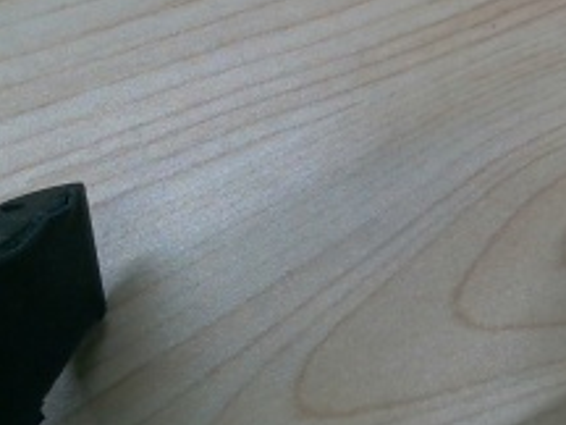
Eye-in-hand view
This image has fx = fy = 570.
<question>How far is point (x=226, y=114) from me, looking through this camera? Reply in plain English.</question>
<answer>The distance from the camera to point (x=226, y=114) is 12.2 centimeters.</answer>
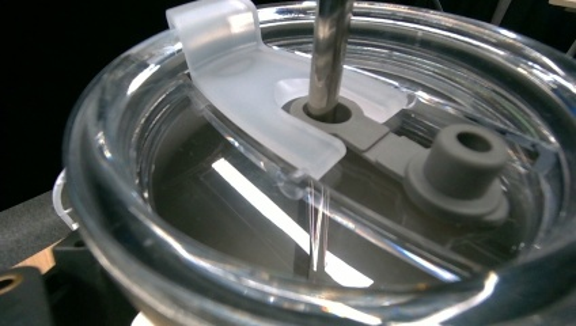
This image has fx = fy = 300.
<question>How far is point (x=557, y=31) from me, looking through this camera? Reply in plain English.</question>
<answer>The distance from the camera to point (x=557, y=31) is 144.1 centimeters.</answer>
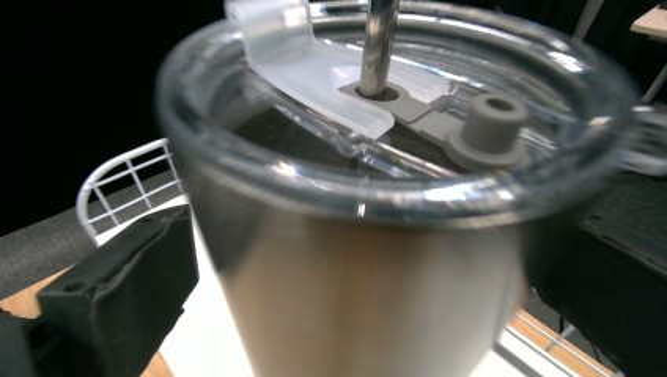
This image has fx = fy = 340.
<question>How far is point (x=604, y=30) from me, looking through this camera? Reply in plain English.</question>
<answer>The distance from the camera to point (x=604, y=30) is 151.0 centimeters.</answer>
